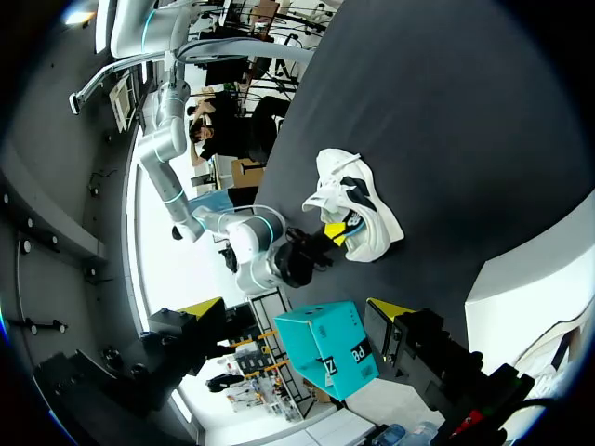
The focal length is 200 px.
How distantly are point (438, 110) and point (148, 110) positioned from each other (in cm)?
598.5

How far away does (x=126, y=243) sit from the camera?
2.373m

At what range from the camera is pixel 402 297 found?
372 millimetres

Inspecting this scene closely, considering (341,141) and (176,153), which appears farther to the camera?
(176,153)

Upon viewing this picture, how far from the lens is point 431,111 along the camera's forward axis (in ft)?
0.750

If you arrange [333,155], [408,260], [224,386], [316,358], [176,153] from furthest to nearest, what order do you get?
1. [224,386]
2. [316,358]
3. [176,153]
4. [333,155]
5. [408,260]

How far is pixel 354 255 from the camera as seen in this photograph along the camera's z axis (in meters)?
0.355

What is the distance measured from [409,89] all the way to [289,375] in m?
3.950

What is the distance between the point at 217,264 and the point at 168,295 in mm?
1032

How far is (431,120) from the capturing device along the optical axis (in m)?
0.235

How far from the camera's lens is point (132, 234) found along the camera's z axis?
243.8cm

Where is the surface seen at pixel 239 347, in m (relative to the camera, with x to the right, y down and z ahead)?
(-0.869, 1.858, 2.533)

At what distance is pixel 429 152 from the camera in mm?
262

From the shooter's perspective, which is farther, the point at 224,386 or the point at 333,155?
the point at 224,386

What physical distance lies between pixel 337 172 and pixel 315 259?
0.644 ft

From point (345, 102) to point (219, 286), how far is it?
10.520 ft

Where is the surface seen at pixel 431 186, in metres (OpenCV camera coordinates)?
(0.235, -0.071, 0.274)

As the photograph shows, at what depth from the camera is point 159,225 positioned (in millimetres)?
2954

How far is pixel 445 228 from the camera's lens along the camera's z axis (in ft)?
0.866

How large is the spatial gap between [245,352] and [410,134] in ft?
10.226

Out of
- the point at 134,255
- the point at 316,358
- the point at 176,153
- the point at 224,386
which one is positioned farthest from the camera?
the point at 134,255

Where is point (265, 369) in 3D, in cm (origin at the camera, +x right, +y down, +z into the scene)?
(-42.4, 198.5, 220.6)

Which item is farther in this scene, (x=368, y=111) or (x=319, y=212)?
(x=319, y=212)
